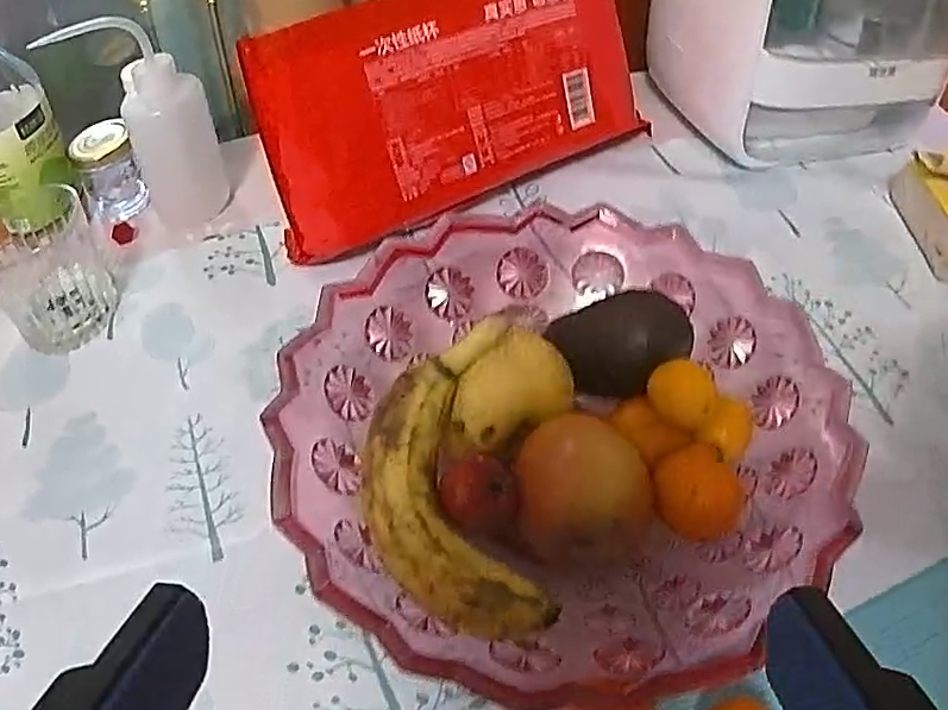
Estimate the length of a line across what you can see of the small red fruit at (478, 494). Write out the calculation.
Actual span: about 3.5 cm
Edge pixels: (438, 494), (519, 494)
Apparent span = 519 - 438 = 81 px
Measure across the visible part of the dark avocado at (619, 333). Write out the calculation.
Actual span: about 4.9 cm
Edge pixels: (605, 299), (644, 390)
Apparent span = sqrt((644 - 605)^2 + (390 - 299)^2) = 99 px
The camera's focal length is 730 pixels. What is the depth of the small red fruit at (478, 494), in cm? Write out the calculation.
Distance from the camera = focal length * actual span / apparent span = 730 * 3.5 / 81 = 31.5 cm
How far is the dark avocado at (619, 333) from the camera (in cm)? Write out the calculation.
Distance from the camera = focal length * actual span / apparent span = 730 * 4.9 / 99 = 36.1 cm
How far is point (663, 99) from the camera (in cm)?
60.5
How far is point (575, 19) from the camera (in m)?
0.458
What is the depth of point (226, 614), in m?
0.332
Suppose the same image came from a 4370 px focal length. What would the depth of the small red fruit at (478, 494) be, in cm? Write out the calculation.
Distance from the camera = focal length * actual span / apparent span = 4370 * 3.5 / 81 = 188.8 cm
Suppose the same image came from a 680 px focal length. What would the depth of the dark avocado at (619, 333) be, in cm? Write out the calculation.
Distance from the camera = focal length * actual span / apparent span = 680 * 4.9 / 99 = 33.7 cm
